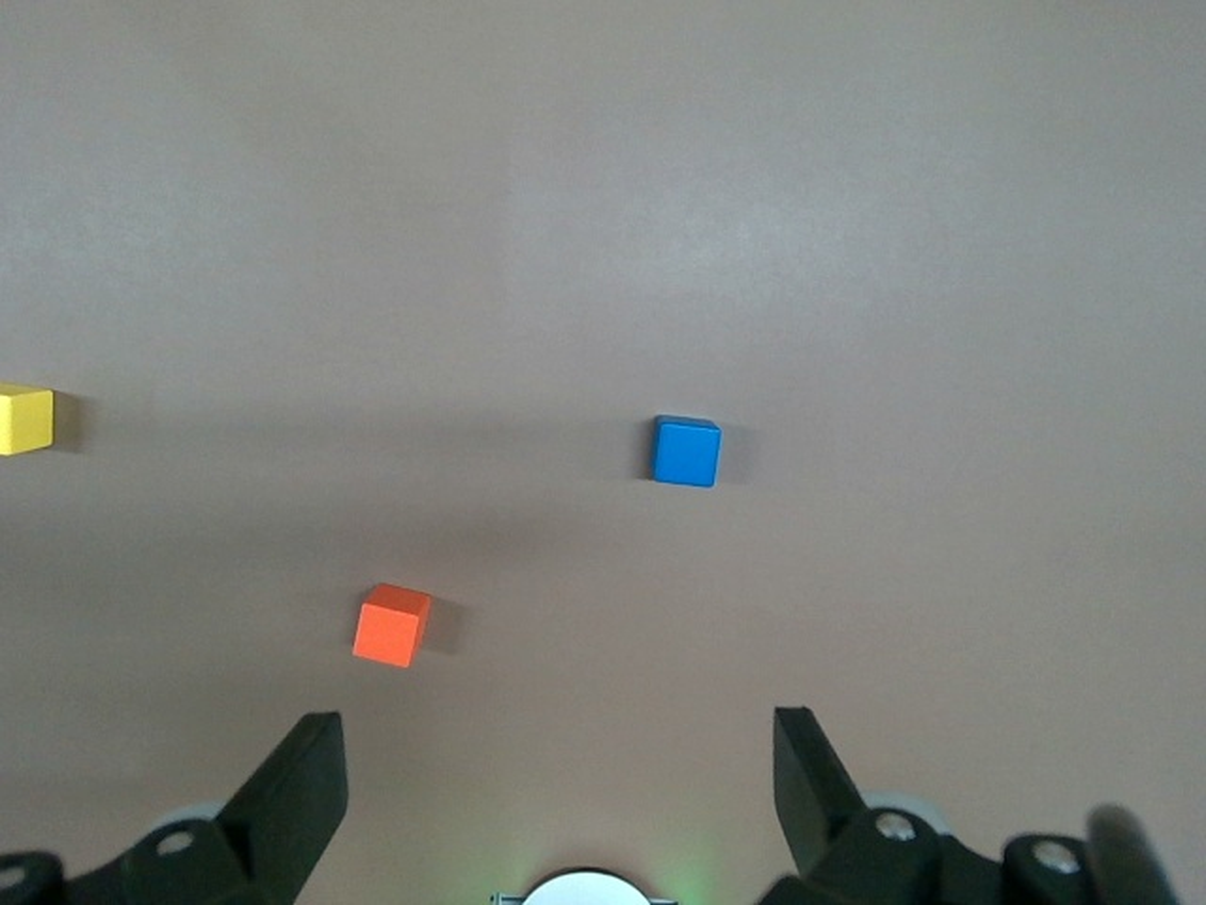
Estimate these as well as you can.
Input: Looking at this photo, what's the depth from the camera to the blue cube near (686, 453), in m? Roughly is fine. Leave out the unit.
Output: 0.59
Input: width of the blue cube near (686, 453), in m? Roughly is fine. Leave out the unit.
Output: 0.06
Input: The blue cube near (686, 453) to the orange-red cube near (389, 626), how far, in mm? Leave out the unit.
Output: 293
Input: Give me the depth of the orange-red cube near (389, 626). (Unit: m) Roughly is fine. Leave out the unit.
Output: 0.62
